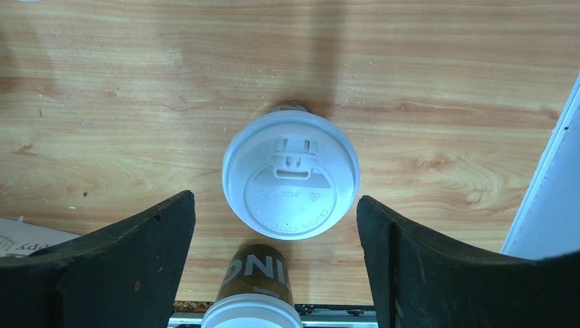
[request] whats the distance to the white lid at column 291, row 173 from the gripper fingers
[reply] Approximately 35 millimetres.
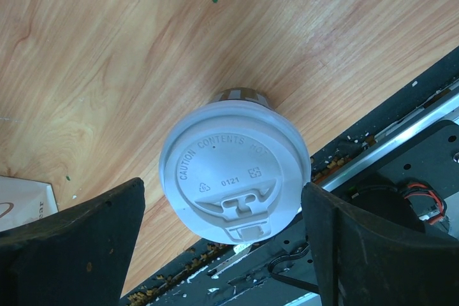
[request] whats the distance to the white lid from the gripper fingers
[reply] Approximately 14 millimetres.
